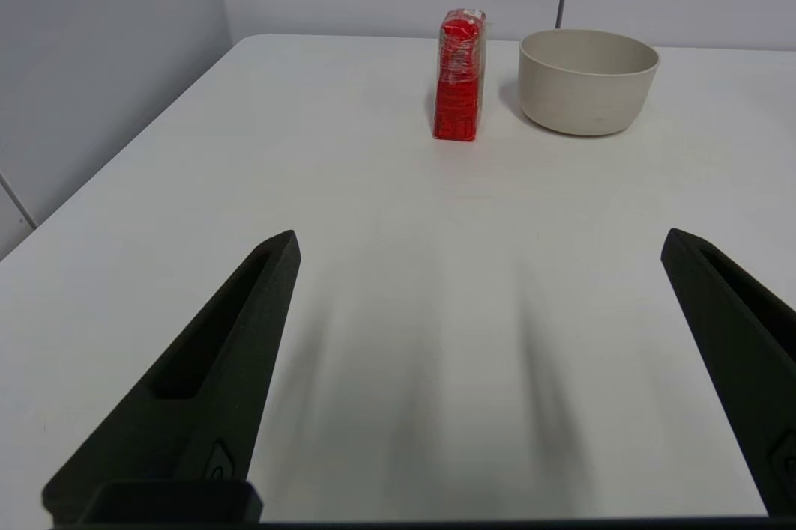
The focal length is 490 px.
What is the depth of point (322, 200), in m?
0.319
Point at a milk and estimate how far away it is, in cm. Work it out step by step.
Pixel: (459, 75)
Opposite edges: (437, 73), (483, 76)
Apparent size = sqrt((483 - 437)^2 + (76 - 73)^2) = 46 px
Actual size: about 3.4 cm
Distance = focal length * actual size / apparent size = 490 * 3.4 / 46 = 36.2 cm
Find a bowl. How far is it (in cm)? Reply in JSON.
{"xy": [588, 80], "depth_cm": 35.3}
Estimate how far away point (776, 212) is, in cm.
32.4
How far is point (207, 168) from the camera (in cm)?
34.7
